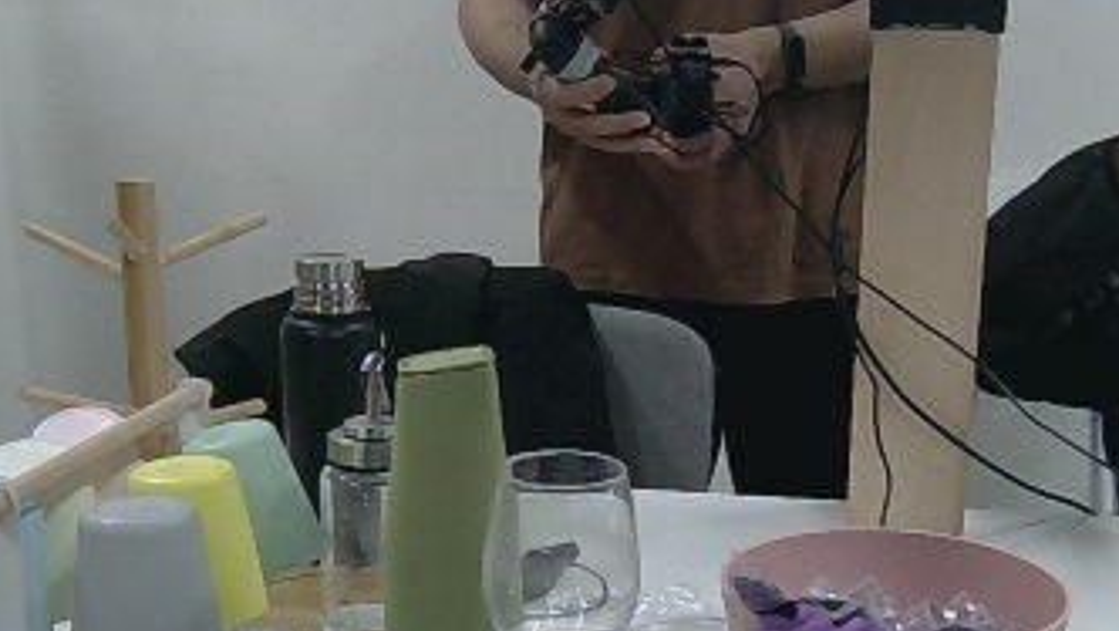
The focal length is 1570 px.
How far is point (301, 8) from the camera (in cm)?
253.6
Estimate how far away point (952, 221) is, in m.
1.201
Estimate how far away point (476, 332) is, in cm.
144.5
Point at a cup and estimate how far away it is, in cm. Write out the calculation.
Pixel: (143, 588)
Opposite edges: (75, 592), (214, 592)
Size in pixels = 214 - 75 = 139 px
True size: about 6.4 cm
Distance = focal length * true size / size in pixels = 1570 * 6.4 / 139 = 72.3 cm
